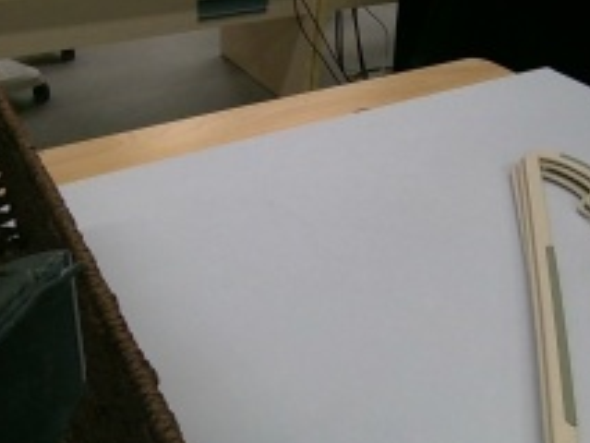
> As seen in the photo, which lies farther from the camera: the surface at x=29, y=17 or the surface at x=295, y=383?
The surface at x=29, y=17, by depth.
> What depth does the camera see the surface at x=367, y=322 at?
The camera is 36.1 cm from the surface at x=367, y=322.
> What distance is there between the surface at x=430, y=70 and the surface at x=189, y=106?
I get 126.4 cm.
> Depth to the surface at x=571, y=419, please.
That's 31.0 cm.
> Compute the depth of the surface at x=189, y=106 in camera coordinates.
The surface at x=189, y=106 sits about 188.9 cm away.
> How much extra depth does the surface at x=430, y=70 have over the surface at x=18, y=427?
About 66.5 cm further away.
